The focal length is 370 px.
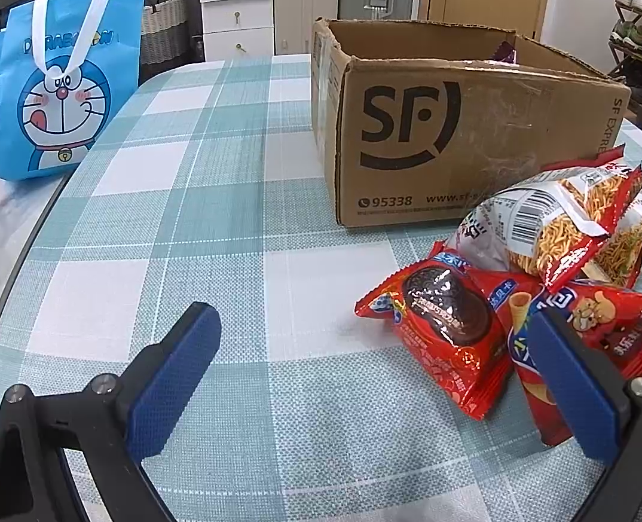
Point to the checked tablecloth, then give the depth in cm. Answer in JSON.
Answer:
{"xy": [193, 197], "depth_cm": 27.7}

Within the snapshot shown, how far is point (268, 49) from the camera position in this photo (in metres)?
1.63

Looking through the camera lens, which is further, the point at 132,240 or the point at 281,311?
the point at 132,240

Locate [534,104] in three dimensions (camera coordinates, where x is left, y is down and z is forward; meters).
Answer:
(-0.130, -0.093, 0.182)

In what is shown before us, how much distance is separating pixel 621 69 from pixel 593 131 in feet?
6.33

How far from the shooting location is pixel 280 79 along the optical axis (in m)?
0.45

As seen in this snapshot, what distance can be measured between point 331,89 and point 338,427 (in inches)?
7.15

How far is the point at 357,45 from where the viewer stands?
0.29 meters

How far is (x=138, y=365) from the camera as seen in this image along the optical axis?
0.08m

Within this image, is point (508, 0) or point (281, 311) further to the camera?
point (508, 0)

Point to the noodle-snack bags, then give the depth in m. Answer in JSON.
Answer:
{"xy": [563, 220], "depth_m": 0.127}

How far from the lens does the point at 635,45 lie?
1.02 m

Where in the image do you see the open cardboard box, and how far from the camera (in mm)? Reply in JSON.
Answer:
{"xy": [474, 125], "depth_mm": 192}

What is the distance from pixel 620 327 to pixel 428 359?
87 mm

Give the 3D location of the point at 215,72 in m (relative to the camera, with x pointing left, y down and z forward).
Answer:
(0.167, -0.271, 0.481)

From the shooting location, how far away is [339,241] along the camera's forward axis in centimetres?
24.1

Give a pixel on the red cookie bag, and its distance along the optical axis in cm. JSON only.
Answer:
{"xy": [444, 334], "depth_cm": 15.8}

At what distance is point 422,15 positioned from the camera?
1.94 m

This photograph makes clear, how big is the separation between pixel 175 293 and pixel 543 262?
0.20 metres

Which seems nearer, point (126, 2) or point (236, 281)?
point (236, 281)

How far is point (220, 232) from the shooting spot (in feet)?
0.81
